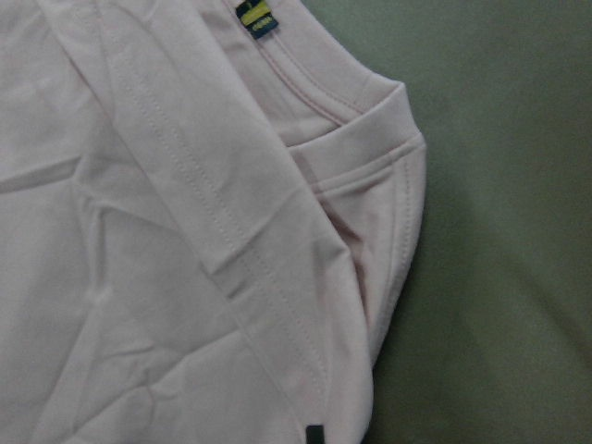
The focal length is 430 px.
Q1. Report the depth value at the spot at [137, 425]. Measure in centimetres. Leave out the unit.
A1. 16.8

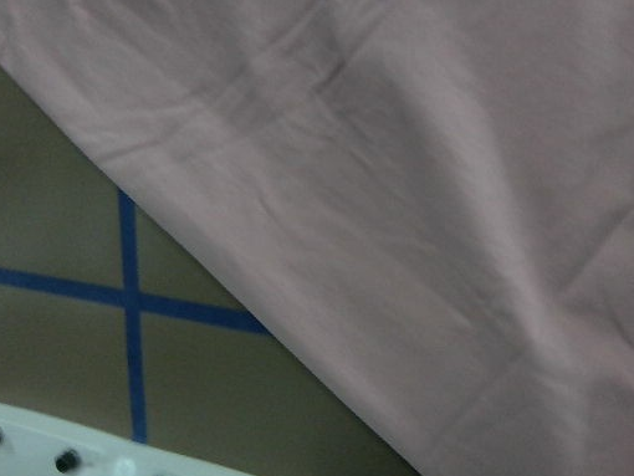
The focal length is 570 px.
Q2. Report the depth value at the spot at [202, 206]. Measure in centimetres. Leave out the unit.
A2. 27.2

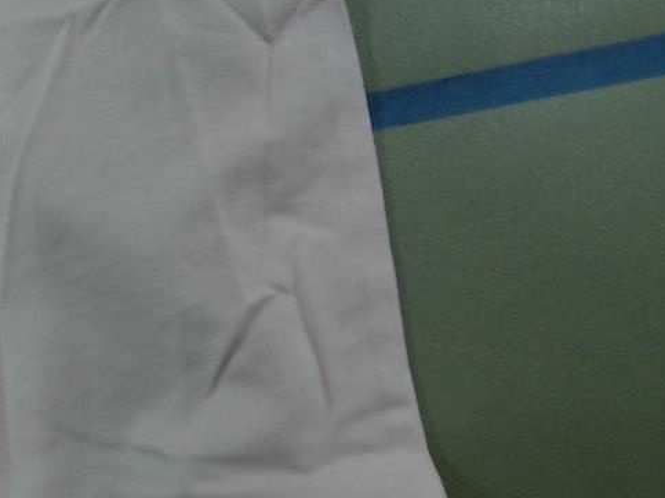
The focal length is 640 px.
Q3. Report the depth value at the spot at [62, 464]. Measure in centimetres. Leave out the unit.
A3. 16.8

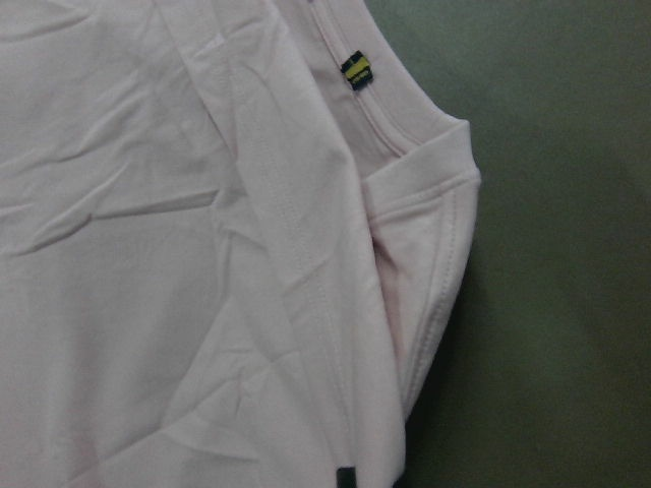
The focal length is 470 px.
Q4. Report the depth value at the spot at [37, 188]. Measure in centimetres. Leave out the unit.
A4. 25.8

